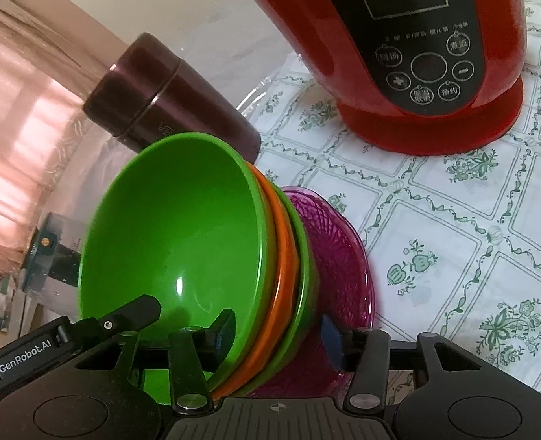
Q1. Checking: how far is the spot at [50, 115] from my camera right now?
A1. I'd estimate 123.5 cm.

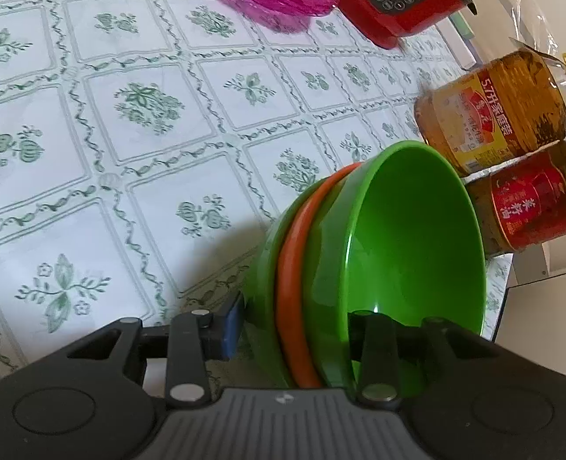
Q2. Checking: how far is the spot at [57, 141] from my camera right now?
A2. I'd estimate 15.9 cm.

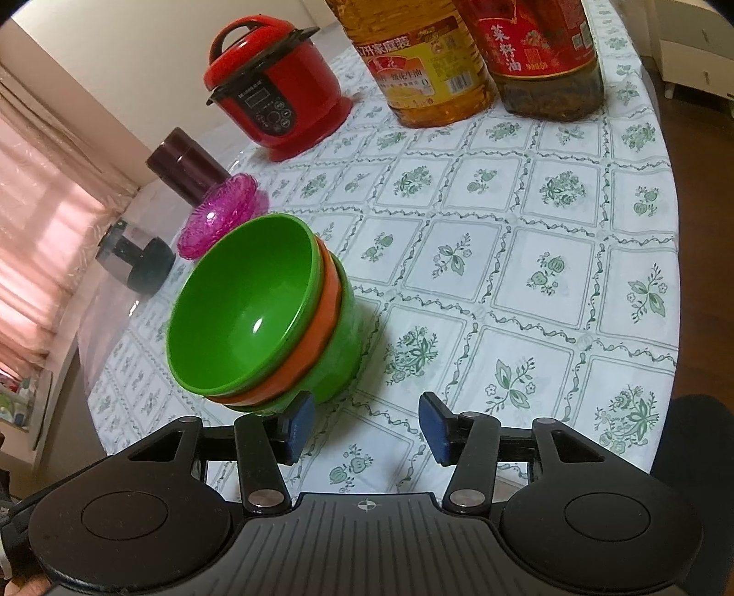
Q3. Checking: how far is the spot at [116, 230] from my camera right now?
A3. I'd estimate 53.4 cm.

